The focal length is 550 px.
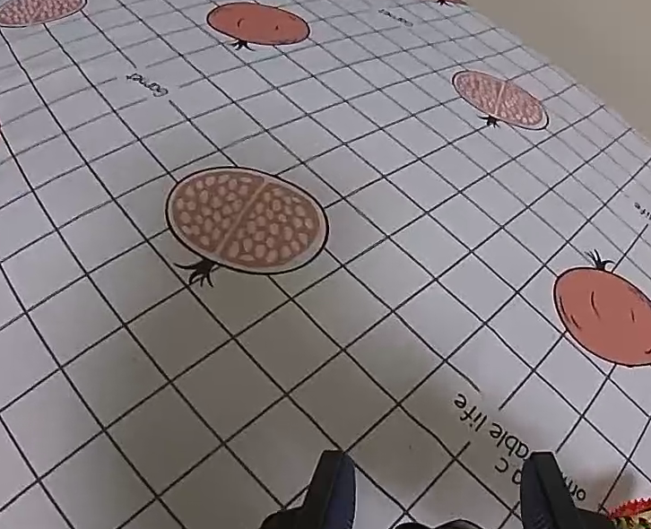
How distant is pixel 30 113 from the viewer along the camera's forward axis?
0.26m

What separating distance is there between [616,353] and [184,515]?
0.20 metres

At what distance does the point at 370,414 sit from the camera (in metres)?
0.19

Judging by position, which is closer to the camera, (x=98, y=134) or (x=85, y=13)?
(x=98, y=134)

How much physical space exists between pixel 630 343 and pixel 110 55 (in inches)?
13.09

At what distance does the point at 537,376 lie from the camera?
0.22m

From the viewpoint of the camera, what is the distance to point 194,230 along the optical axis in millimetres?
229

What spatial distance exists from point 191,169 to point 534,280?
0.17 meters

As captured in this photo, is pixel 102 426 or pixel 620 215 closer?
pixel 102 426

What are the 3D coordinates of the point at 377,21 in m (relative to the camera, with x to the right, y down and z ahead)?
(0.032, -0.186, 0.390)

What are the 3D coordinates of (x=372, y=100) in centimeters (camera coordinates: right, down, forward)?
(2.5, -9.7, 31.7)

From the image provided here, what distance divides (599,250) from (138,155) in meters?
0.25

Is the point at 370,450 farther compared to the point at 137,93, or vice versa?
the point at 137,93

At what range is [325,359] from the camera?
0.20 m

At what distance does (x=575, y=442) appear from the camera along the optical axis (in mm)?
199

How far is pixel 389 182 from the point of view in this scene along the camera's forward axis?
0.897ft

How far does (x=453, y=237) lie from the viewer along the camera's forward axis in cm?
25.8

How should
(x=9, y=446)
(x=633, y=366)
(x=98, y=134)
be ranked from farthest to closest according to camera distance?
(x=98, y=134) > (x=633, y=366) > (x=9, y=446)

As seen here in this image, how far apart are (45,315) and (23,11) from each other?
0.866 ft

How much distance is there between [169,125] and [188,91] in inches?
1.26

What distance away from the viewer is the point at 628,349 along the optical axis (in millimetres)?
238

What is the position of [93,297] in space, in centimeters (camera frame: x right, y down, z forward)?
(-9.0, 1.0, 19.9)

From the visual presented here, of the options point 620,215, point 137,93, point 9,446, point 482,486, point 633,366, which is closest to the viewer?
point 9,446
